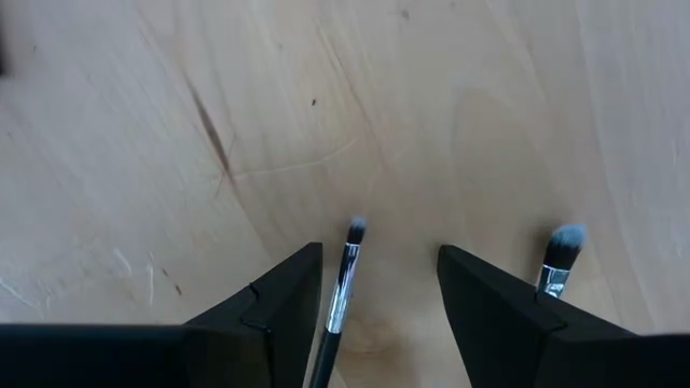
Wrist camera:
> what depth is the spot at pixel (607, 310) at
Close to 111 mm.
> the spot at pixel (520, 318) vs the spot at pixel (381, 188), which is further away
I'd go with the spot at pixel (381, 188).
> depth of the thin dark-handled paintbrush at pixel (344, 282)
I'd say 111 mm.
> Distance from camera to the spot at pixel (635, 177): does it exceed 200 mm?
no
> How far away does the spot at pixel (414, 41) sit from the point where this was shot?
It's roughly 93 mm from the lens.
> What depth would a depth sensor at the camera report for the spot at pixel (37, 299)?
Depth: 118 mm.
